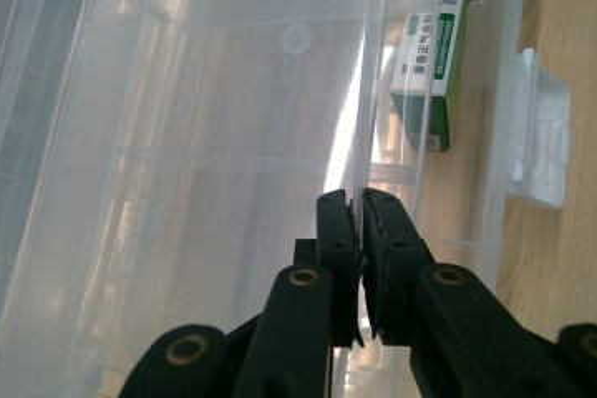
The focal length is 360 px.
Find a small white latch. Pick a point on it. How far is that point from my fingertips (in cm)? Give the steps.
Where the fingertips would meet: pixel (348, 222), depth ≈ 11.4 cm
Small white latch: pixel (544, 186), depth ≈ 18.4 cm
Forward = object depth − fingertip depth = 18.4 − 11.4 = 7.0 cm
Right of the fingertips ≈ 10.7 cm
Down from the fingertips ≈ -1.3 cm
Total distance = √(forward² + right² + down²) = √(7.0² + 10.7² + (-1.3)²) = 12.9 cm
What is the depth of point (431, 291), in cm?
6.7
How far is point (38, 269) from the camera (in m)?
0.22
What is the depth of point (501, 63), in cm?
16.9
